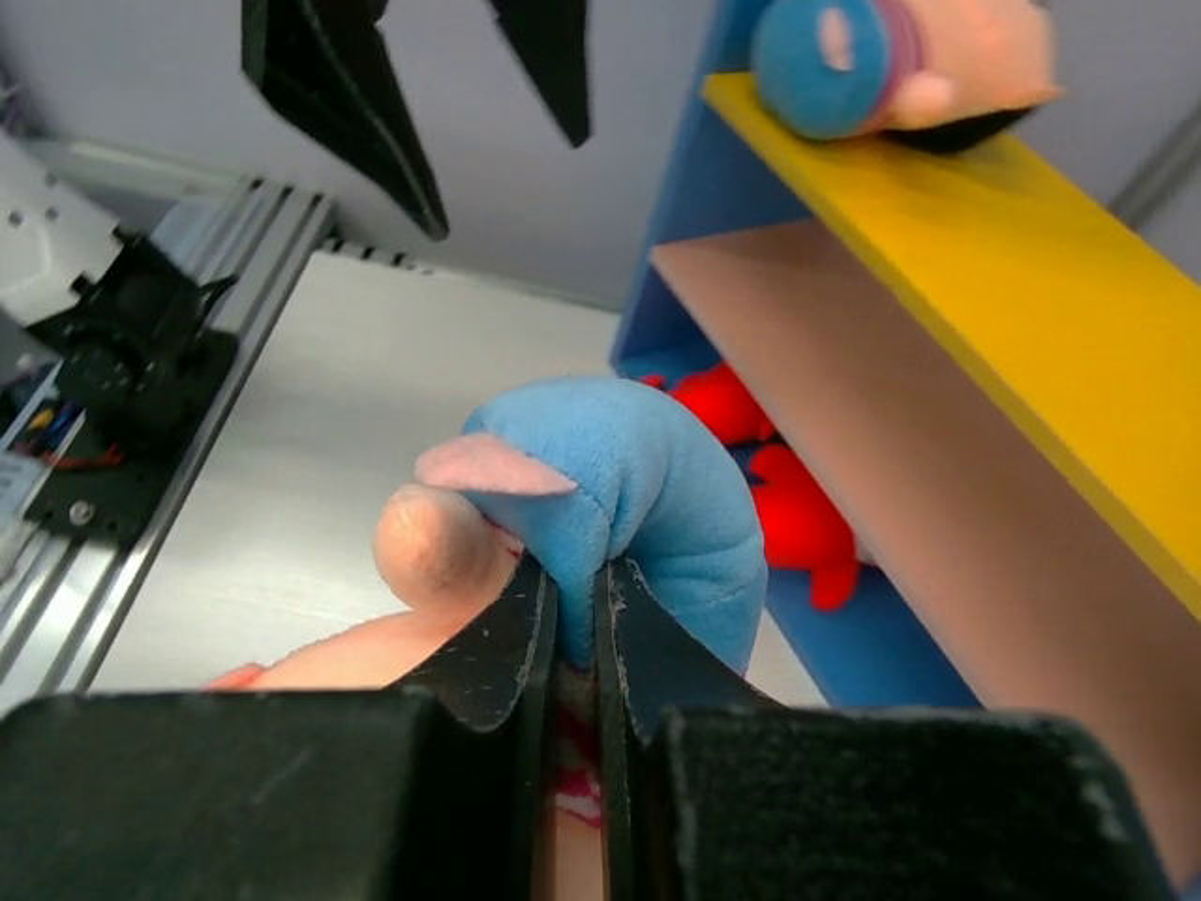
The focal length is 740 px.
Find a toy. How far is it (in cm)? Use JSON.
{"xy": [931, 74], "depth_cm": 38.9}
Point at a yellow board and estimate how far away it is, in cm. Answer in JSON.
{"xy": [1070, 320], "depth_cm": 37.5}
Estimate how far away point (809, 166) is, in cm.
41.4
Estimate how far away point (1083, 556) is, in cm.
46.3
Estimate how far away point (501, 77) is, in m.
0.619
